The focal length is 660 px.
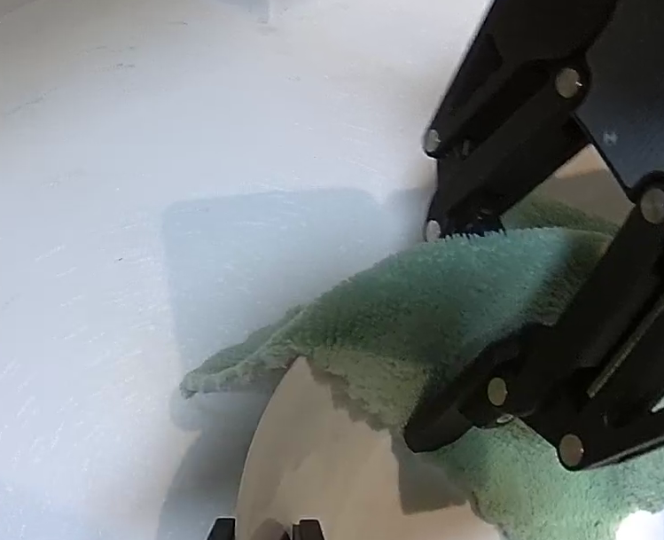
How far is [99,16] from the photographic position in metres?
0.45

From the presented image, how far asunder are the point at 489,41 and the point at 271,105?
18.5cm

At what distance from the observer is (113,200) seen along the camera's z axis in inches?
12.84

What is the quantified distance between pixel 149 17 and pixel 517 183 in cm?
33.4

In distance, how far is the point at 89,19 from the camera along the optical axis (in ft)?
1.48

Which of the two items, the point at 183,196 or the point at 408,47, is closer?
the point at 183,196

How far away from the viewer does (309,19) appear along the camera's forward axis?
0.46 metres

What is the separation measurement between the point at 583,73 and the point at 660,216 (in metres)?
0.05

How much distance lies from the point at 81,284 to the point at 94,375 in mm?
51

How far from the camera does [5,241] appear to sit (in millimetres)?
308

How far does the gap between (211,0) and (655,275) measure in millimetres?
401

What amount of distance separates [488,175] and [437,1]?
0.32m

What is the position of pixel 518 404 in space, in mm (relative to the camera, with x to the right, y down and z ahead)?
(58, 40, 195)

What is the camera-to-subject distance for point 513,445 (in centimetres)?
22.1

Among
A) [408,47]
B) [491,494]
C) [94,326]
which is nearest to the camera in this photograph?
[491,494]

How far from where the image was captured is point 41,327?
0.28 m

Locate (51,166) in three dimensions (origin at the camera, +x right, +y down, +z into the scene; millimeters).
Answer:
(-153, -62, 344)

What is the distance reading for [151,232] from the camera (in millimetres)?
313

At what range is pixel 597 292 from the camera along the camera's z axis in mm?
178

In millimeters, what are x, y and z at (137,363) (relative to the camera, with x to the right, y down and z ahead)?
(-81, 38, 266)

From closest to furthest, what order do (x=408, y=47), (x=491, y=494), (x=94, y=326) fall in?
(x=491, y=494)
(x=94, y=326)
(x=408, y=47)

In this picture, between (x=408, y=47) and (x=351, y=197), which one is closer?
(x=351, y=197)
